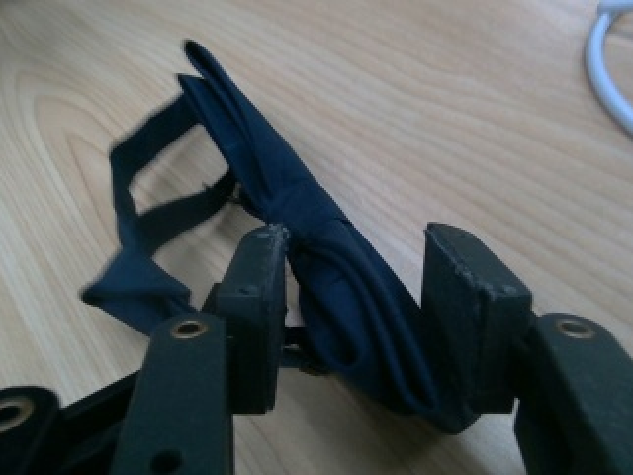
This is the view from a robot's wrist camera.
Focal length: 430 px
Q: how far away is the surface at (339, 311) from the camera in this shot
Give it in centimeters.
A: ~9.1 centimeters.
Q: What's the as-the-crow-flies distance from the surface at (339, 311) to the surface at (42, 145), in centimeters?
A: ~16.2 centimeters.
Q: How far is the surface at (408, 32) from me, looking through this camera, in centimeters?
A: ~18.8 centimeters.
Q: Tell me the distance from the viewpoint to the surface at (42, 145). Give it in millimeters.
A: ~183 millimeters.
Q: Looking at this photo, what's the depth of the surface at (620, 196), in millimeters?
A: ~129 millimeters.
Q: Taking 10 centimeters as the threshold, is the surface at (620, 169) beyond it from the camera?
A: Yes.
